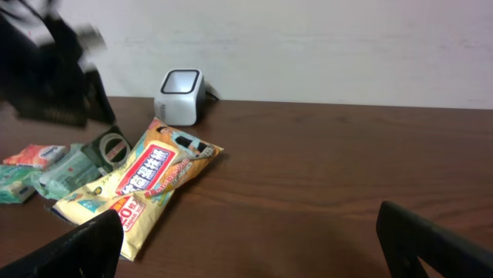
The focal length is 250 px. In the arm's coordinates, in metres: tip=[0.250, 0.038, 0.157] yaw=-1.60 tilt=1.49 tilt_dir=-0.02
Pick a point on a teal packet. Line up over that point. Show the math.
Teal packet: pixel (16, 190)
Where the gripper would land: below the image
Gap right in the image ≈ -0.312 m
Gap up in the image ≈ 0.186 m
Image right, in the arm's axes = (cos(yaw), sin(yaw)) = (cos(-1.60), sin(-1.60)) = (-0.029, -1.000)
Image up, in the arm's axes = (-sin(yaw), cos(yaw)) = (1.000, -0.029)
Move = gap right × image right + gap up × image up = -0.312 × (-0.029, -1.000) + 0.186 × (1.000, -0.029) = (0.195, 0.307) m
Goal = tip + move = (0.250, 0.038) + (0.195, 0.307) = (0.445, 0.345) m
Distance to move = √(0.195² + 0.307²) = 0.364 m
Lined up to begin with (within 0.02 m)? 0.364 ≥ 0.02, so no
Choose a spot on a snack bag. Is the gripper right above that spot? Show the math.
Snack bag: pixel (170, 155)
Where the gripper would land: below the image
Gap right in the image ≈ -0.107 m
Gap up in the image ≈ 0.220 m
Image right, in the arm's axes = (cos(yaw), sin(yaw)) = (cos(-1.60), sin(-1.60)) = (-0.029, -1.000)
Image up, in the arm's axes = (-sin(yaw), cos(yaw)) = (1.000, -0.029)
Move = gap right × image right + gap up × image up = -0.107 × (-0.029, -1.000) + 0.220 × (1.000, -0.029) = (0.223, 0.101) m
Goal = tip + move = (0.250, 0.038) + (0.223, 0.101) = (0.473, 0.139) m
Distance to move = √(0.223² + 0.101²) = 0.245 m
Lined up (within 0.02 m)? 0.245 ≥ 0.02, so no
